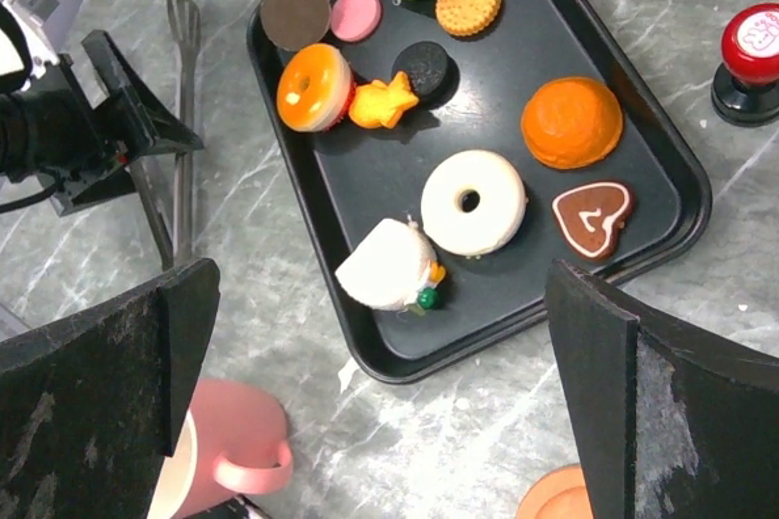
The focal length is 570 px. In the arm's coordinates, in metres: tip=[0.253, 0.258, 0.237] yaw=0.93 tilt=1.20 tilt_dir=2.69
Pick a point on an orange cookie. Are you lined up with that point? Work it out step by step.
Orange cookie: pixel (467, 7)
Spot straight below the gripper: (556, 327)
Gap right in the picture ≈ -0.043 m
Gap up in the picture ≈ 0.227 m
Picture right, in the arm's axes = (cos(yaw), sin(yaw)) = (cos(0.93), sin(0.93)) = (0.598, 0.802)
Picture up, in the arm's axes = (-sin(yaw), cos(yaw)) = (-0.802, 0.598)
Move = gap right * picture right + gap up * picture up = -0.043 * (0.598, 0.802) + 0.227 * (-0.802, 0.598) = (-0.208, 0.101) m
Goal = tip + move = (0.253, 0.258) + (-0.208, 0.101) = (0.045, 0.359) m
Length of the move = sqrt((-0.208)^2 + 0.101^2) = 0.231 m
Lined up (within 0.02 m)? 0.231 >= 0.02, so no
